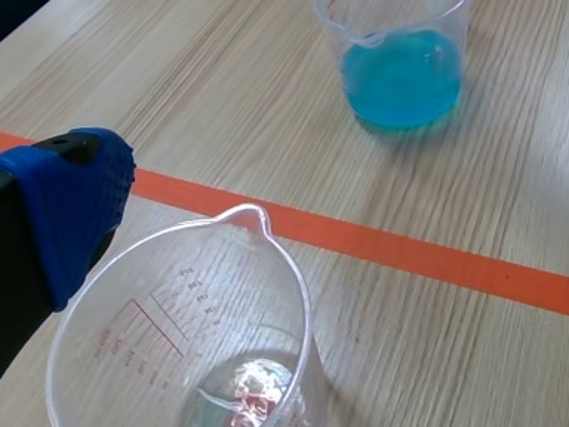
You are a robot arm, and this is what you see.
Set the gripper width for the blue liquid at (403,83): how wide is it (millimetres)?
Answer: 69 millimetres
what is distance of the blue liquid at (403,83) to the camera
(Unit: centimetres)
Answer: 34 centimetres
